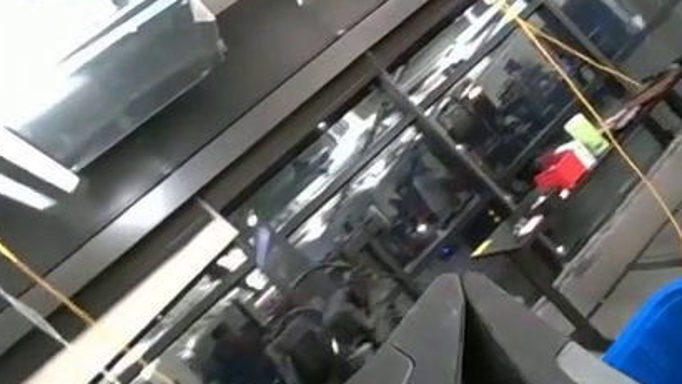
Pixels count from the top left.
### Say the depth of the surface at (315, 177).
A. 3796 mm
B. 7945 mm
A.

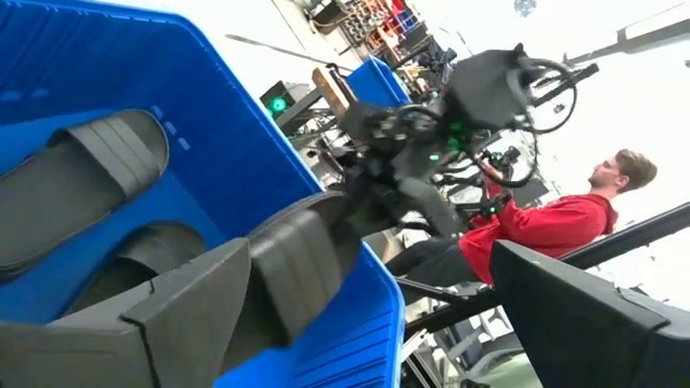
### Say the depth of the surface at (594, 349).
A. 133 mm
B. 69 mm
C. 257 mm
B.

